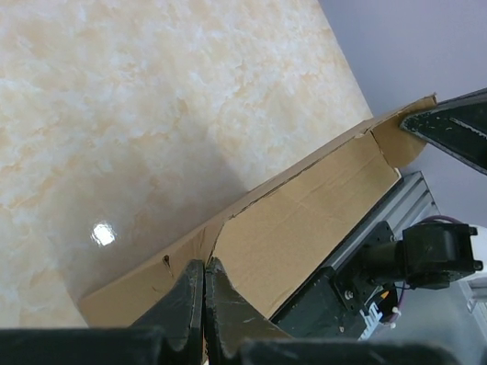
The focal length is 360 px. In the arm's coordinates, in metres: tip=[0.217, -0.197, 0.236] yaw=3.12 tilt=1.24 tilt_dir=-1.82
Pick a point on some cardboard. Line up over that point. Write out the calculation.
Cardboard: at (273, 236)
Where the gripper would land: (155, 280)
Gap right in the picture ≈ 0.072 m
Gap up in the picture ≈ 0.032 m
Picture right, in the arm's axes = (cos(yaw), sin(yaw)) = (cos(3.12), sin(3.12)) = (-1.000, 0.022)
Picture up, in the arm's axes = (-sin(yaw), cos(yaw)) = (-0.022, -1.000)
Move = gap right · picture right + gap up · picture up = 0.072 · (-1.000, 0.022) + 0.032 · (-0.022, -1.000) = (-0.073, -0.030) m
New position = tip + move = (0.217, -0.197) + (-0.073, -0.030) = (0.144, -0.227) m
Distance to move = √((-0.073)² + (-0.030)²) = 0.079 m
Already lined up (within 0.02 m)? 0.079 ≥ 0.02, so no
